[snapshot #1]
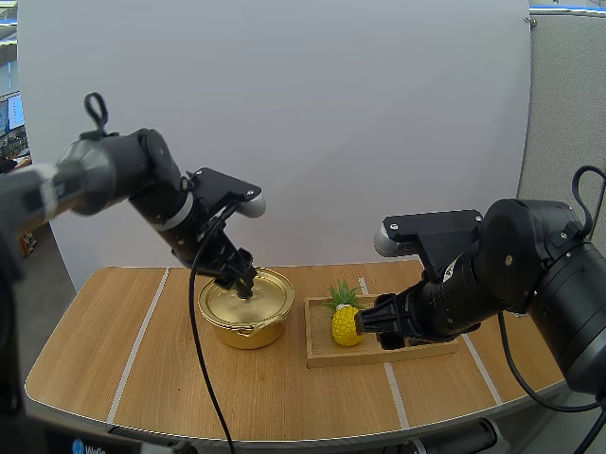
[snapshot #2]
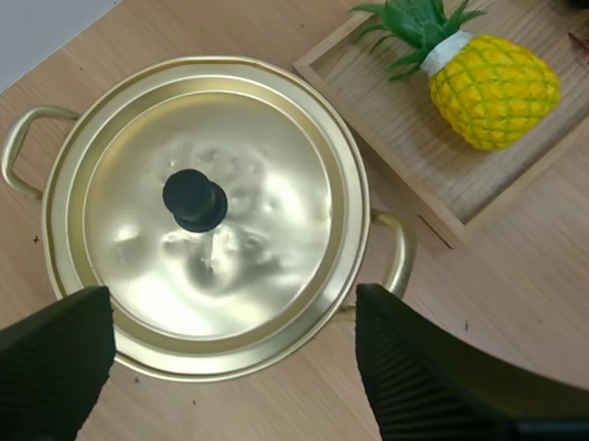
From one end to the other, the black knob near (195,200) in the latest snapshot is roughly 3.4 cm.
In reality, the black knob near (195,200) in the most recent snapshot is 2.4 cm wide.
